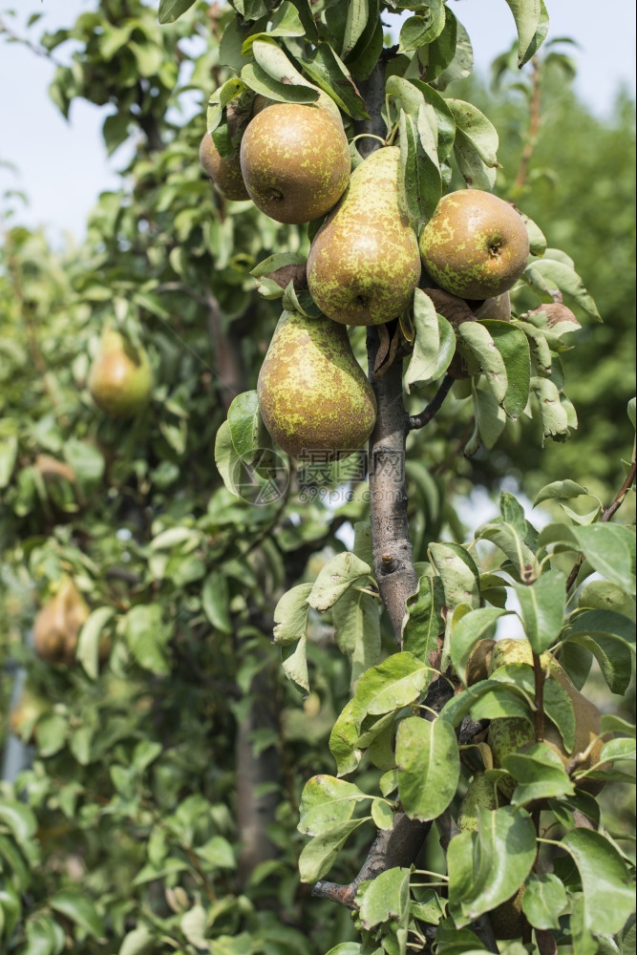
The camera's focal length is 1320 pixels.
object width the green leaf at (x=489, y=862) ... 0.044 m
the green leaf at (x=489, y=862) tip-to-tip length ... 0.070 m
depth to the thin twig at (x=531, y=128) ... 1.596 m
